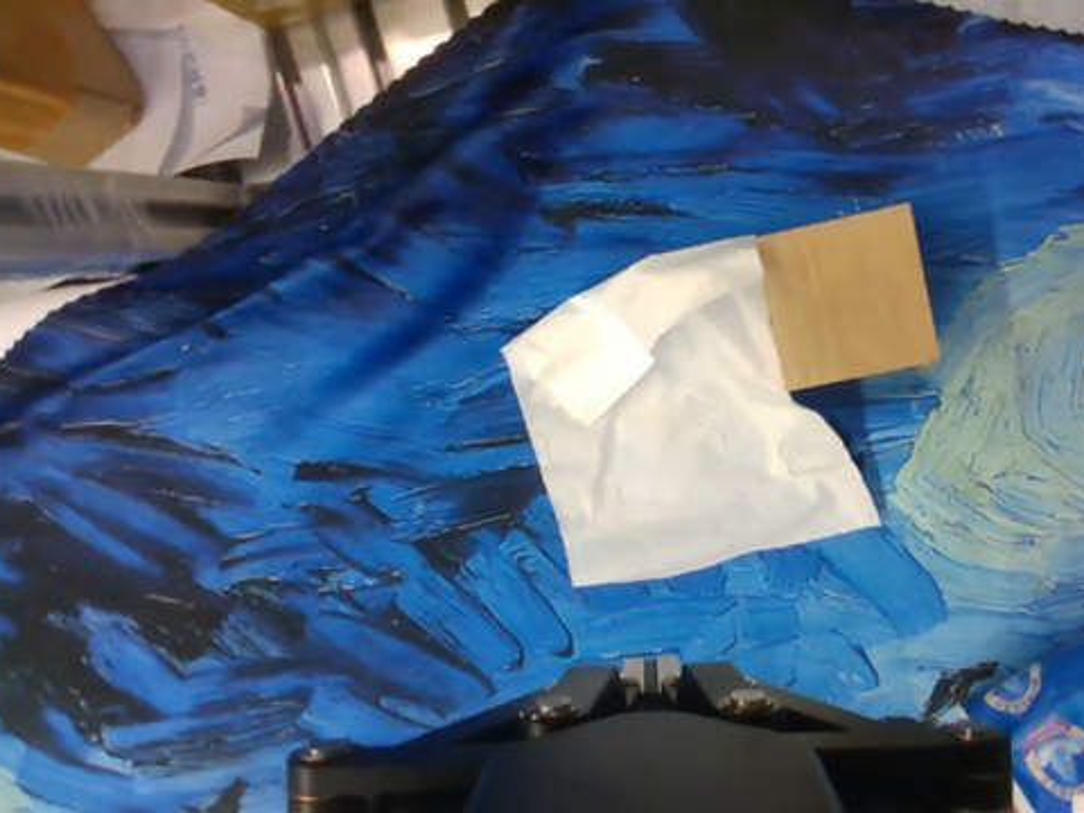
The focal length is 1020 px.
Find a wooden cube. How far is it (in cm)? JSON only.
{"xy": [845, 294], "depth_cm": 38.1}
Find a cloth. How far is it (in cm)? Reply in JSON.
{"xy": [278, 452], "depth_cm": 46.3}
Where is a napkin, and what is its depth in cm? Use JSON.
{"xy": [674, 430], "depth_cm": 43.6}
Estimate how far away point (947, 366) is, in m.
0.435
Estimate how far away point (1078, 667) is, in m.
0.417
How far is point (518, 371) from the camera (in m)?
0.444
